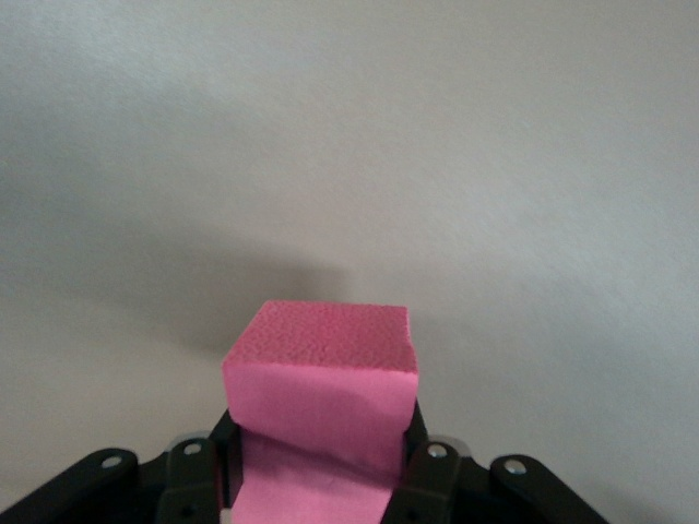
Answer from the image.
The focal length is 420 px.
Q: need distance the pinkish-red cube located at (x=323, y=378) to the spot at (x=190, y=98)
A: 17.0 centimeters.
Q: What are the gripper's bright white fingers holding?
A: The gripper's fingers are black, not white, and they are holding a block.
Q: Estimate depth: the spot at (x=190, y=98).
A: 21.7 centimeters.
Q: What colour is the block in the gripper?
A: The block is pink.
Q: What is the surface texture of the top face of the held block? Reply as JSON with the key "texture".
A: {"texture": "rough and bumpy"}
